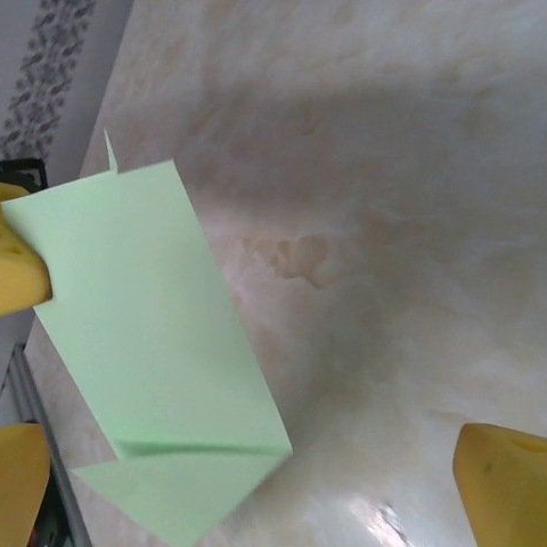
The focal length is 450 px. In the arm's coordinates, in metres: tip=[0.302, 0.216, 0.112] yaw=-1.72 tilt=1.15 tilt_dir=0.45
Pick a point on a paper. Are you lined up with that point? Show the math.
Paper: pixel (141, 319)
Going straight down, the gripper lands at: (481, 454)
Gap right in the picture ≈ -0.048 m
Gap up in the picture ≈ 0.039 m
Picture right, in the arm's axes = (cos(yaw), sin(yaw)) = (cos(-1.72), sin(-1.72)) = (-0.149, -0.989)
Picture up, in the arm's axes = (-sin(yaw), cos(yaw)) = (0.989, -0.149)
Move = gap right × picture right + gap up × picture up = -0.048 × (-0.149, -0.989) + 0.039 × (0.989, -0.149) = (0.046, 0.042) m
New position = tip + move = (0.302, 0.216) + (0.046, 0.042) = (0.348, 0.258) m
Length of the move = √(0.046² + 0.042²) = 0.062 m
Lined up (within 0.02 m)? 0.062 ≥ 0.02, so no
